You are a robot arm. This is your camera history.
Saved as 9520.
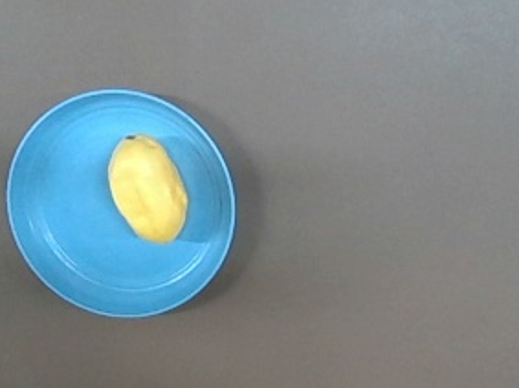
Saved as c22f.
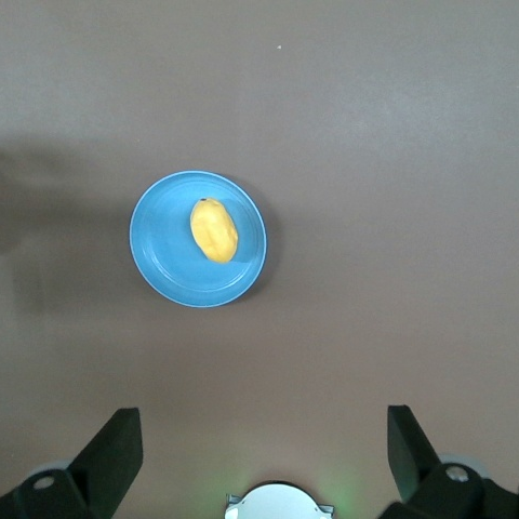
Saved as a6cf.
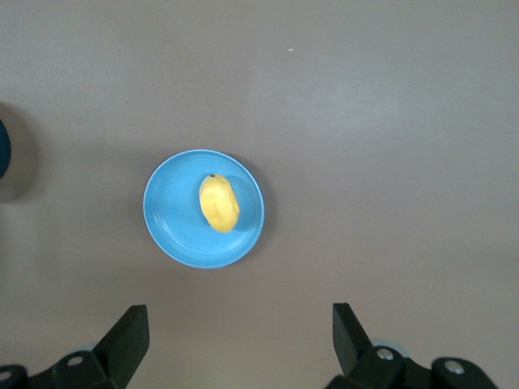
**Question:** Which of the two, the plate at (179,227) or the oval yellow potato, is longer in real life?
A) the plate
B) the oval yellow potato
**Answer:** A

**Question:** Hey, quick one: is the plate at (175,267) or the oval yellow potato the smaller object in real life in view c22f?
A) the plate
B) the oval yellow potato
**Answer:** B

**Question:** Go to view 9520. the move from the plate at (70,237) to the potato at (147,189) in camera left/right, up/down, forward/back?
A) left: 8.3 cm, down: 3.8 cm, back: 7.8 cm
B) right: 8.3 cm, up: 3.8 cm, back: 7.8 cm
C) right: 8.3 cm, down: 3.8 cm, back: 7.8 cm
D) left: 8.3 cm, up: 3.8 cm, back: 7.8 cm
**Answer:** B

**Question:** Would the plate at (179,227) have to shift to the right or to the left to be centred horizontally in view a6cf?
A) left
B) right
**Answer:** B

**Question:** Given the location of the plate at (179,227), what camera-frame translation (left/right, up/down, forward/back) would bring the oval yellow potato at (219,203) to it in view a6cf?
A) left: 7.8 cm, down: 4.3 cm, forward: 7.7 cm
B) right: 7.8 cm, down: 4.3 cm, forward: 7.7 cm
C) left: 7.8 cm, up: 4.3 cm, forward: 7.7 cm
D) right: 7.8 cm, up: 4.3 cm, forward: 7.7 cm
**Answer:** A

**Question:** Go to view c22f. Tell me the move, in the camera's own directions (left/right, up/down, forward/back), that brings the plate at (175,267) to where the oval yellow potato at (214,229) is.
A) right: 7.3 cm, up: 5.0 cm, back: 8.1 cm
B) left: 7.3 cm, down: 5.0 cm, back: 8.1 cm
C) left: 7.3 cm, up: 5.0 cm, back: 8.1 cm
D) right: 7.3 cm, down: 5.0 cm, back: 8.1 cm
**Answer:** A

